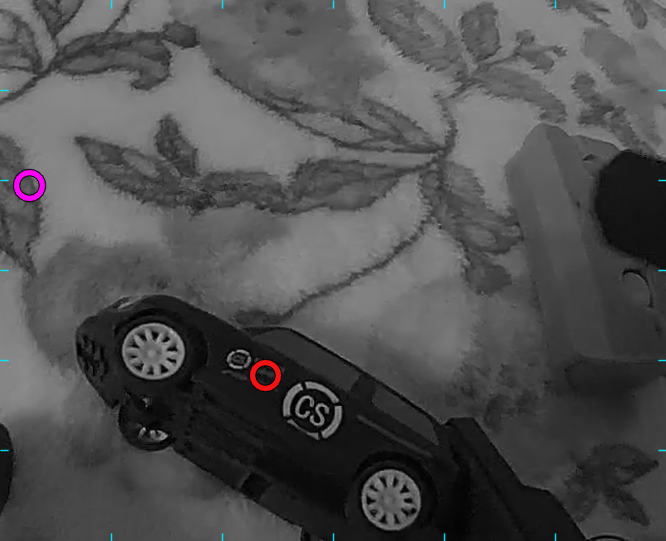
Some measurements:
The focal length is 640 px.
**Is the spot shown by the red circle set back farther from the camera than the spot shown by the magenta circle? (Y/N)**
N

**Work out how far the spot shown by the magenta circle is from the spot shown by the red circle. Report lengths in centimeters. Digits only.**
8.1

